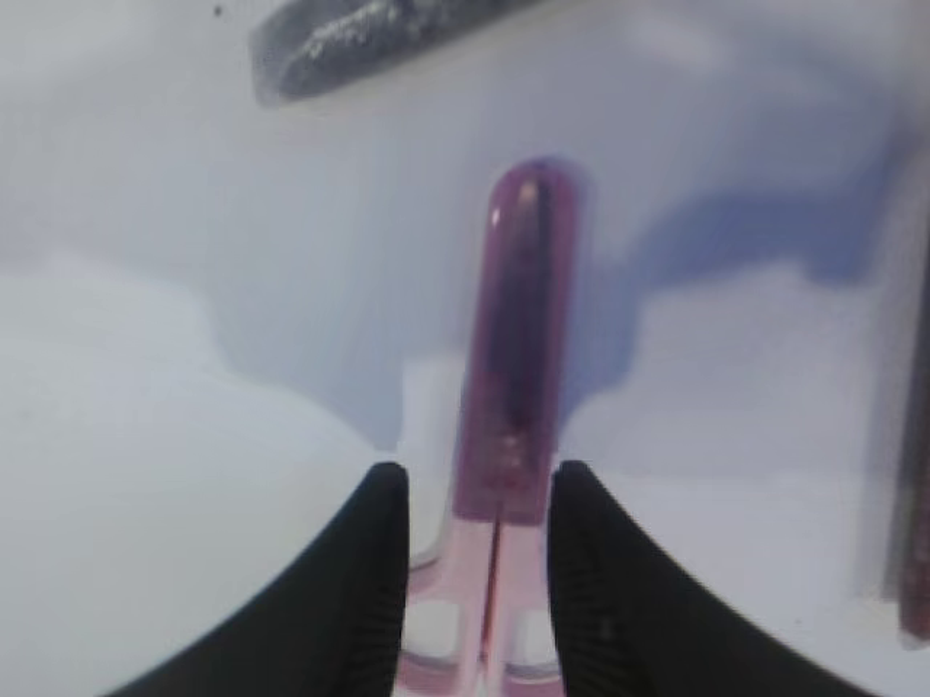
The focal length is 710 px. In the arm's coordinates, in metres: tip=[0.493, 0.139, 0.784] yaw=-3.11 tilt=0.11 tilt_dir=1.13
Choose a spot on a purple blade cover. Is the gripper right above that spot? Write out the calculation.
Purple blade cover: pixel (516, 320)
Spot straight below the gripper: (482, 449)
Gap right in the image: about 0.006 m
Gap up in the image: about 0.027 m
Image right, in the arm's axes = (cos(yaw), sin(yaw)) = (cos(-3.11), sin(-3.11)) = (-1.000, -0.032)
Image up, in the arm's axes = (-sin(yaw), cos(yaw)) = (0.032, -1.000)
Move = gap right * image right + gap up * image up = 0.006 * (-1.000, -0.032) + 0.027 * (0.032, -1.000) = (-0.005, -0.027) m
Goal = tip + move = (0.493, 0.139) + (-0.005, -0.027) = (0.488, 0.112) m
Distance to move = sqrt((-0.005)^2 + (-0.027)^2) = 0.027 m
Lined up (within 0.02 m)? 0.027 >= 0.02, so no
